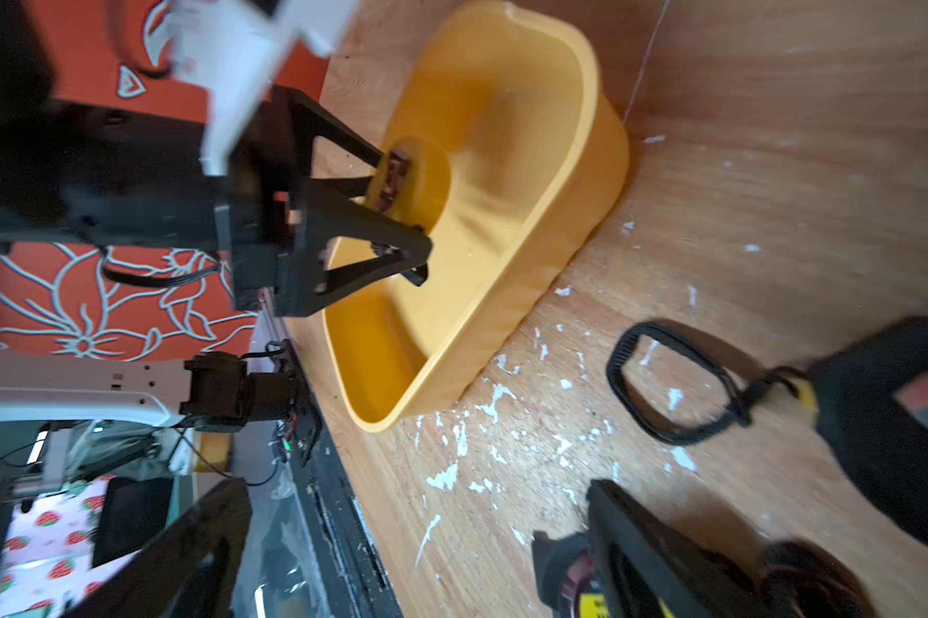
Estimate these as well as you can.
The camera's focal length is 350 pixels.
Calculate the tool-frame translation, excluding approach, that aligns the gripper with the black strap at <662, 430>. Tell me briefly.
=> The gripper should go 0.108 metres right and 0.031 metres down.
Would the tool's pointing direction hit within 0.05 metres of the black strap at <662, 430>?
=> No.
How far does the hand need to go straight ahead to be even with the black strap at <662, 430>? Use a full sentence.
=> The black strap at <662, 430> lies ahead of the gripper tips, along the gripper axis, by 0.055 metres.
